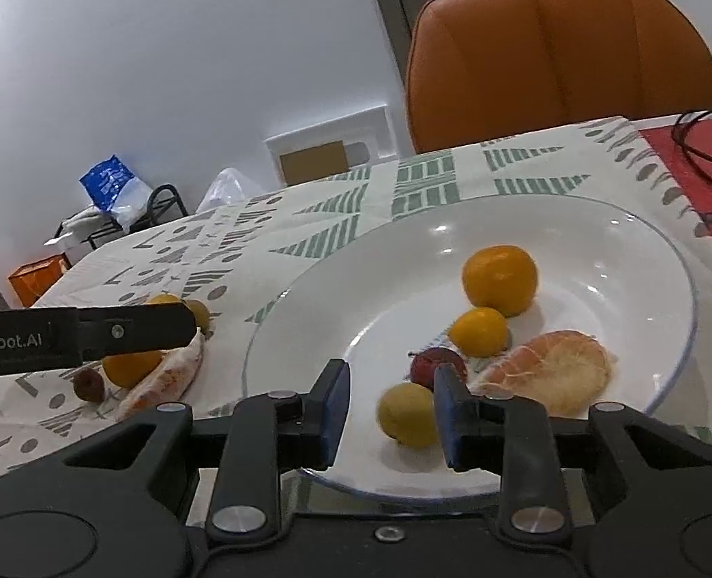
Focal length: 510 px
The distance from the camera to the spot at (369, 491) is 6.1 in.
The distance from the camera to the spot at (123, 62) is 67.4 in.
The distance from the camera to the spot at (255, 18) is 61.5 in.
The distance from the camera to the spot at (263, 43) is 63.4 in.
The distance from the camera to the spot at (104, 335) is 6.0 in.
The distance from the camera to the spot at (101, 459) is 3.0 in.
